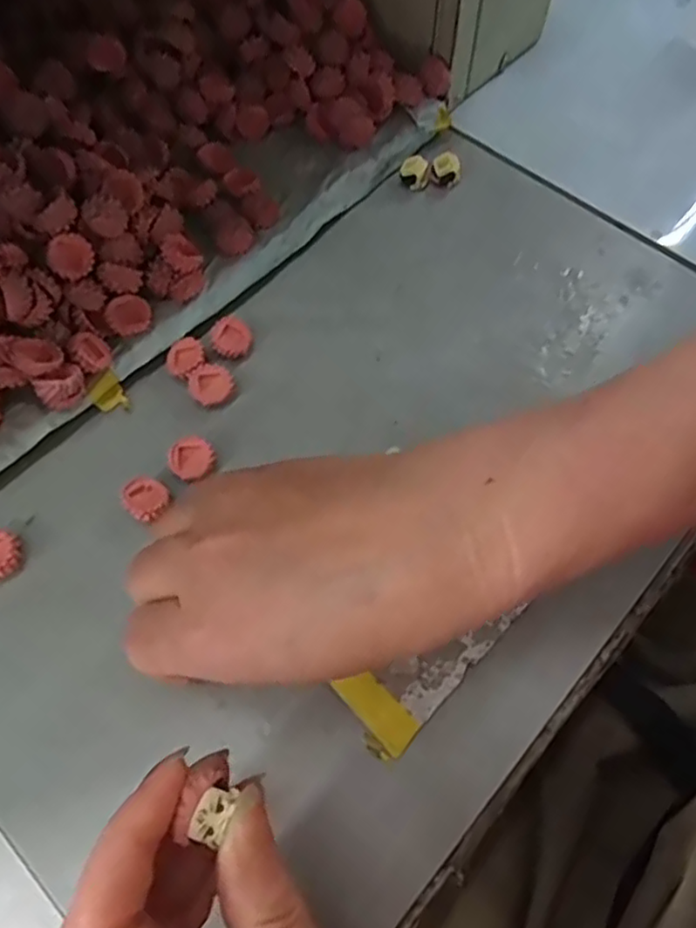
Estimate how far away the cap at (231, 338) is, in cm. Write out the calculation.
Edge pixels: (231, 315), (231, 360)
True size ≈ 2.2 cm
Size in the image = 360 - 315 = 45 px
Focal length ≈ 640 px
Depth = focal length × true size / size in the image = 640 × 2.2 / 45 = 31.3 cm
